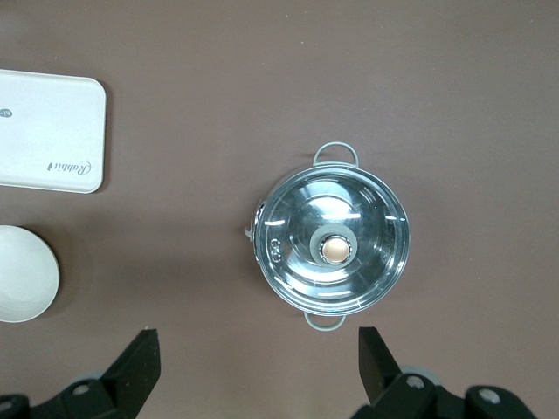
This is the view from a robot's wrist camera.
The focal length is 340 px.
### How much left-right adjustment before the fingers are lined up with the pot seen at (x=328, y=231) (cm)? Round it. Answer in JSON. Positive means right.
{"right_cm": 8}

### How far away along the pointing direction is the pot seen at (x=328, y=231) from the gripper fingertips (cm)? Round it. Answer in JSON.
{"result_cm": 33}

